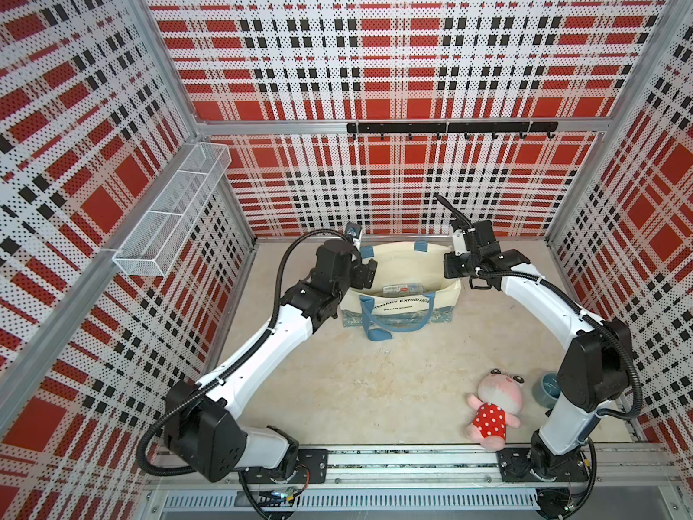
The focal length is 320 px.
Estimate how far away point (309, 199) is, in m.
1.15
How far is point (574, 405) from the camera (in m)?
0.51
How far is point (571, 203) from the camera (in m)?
1.10
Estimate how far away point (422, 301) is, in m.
0.88
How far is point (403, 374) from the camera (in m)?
0.90
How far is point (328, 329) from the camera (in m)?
0.99
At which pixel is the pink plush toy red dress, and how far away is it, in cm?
(497, 401), 78.6 cm
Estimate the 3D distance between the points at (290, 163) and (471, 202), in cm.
65.1
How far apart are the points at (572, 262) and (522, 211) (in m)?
0.26
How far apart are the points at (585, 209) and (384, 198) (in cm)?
68.9
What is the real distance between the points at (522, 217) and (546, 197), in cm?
10.8
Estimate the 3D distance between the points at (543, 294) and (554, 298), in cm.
1.8
